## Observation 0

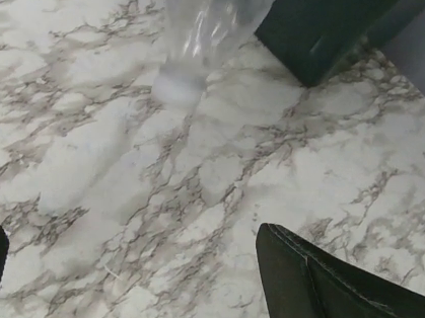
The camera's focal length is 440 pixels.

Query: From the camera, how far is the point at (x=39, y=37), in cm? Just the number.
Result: 57.5
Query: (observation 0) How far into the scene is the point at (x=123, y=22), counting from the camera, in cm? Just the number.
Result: 63.1
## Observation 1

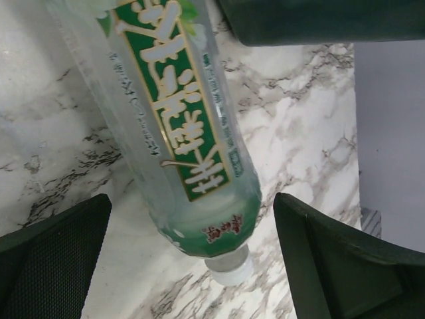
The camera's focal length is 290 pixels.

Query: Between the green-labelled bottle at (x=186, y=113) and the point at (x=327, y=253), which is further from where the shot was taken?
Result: green-labelled bottle at (x=186, y=113)
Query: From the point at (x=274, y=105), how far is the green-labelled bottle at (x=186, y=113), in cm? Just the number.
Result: 15.4
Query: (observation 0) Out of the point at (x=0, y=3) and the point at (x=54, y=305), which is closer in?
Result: point at (x=54, y=305)
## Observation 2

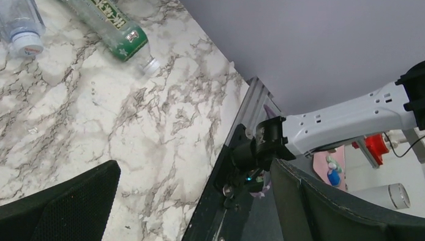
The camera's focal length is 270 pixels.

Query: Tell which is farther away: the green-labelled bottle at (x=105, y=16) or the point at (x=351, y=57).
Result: point at (x=351, y=57)
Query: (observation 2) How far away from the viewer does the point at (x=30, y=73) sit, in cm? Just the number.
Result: 36.3
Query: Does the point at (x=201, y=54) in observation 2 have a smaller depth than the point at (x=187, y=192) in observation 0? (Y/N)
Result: N
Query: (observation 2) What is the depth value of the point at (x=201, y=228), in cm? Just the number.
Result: 46.8
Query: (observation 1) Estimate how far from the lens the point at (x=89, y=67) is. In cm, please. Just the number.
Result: 11.0
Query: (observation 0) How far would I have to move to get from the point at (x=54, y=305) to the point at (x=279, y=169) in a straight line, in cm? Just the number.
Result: 32.9
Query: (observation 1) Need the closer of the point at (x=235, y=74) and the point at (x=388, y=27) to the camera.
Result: point at (x=388, y=27)
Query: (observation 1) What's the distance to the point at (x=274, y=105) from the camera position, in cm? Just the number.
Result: 25.4
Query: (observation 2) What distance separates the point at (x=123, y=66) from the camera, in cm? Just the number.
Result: 48.3
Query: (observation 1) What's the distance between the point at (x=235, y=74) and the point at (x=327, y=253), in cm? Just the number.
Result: 15.6
